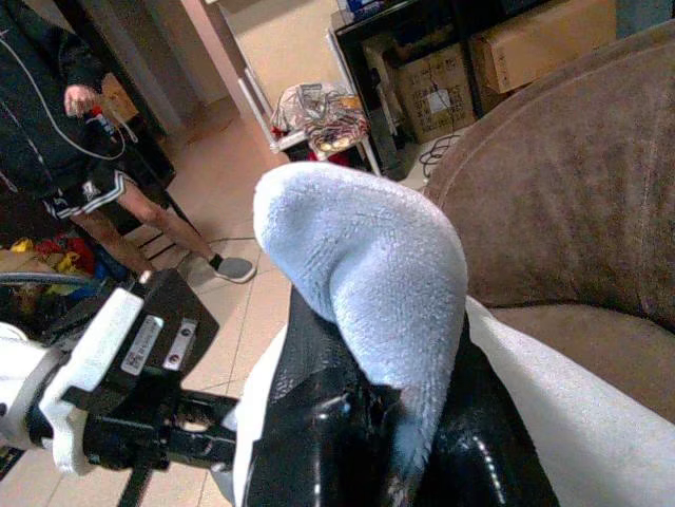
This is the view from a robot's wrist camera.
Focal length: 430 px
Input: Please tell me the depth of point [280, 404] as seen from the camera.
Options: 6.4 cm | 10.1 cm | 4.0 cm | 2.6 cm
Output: 6.4 cm
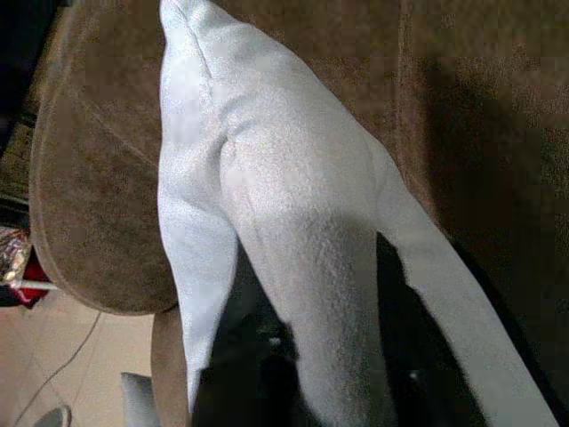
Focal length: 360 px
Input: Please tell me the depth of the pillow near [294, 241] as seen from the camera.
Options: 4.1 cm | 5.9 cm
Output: 5.9 cm
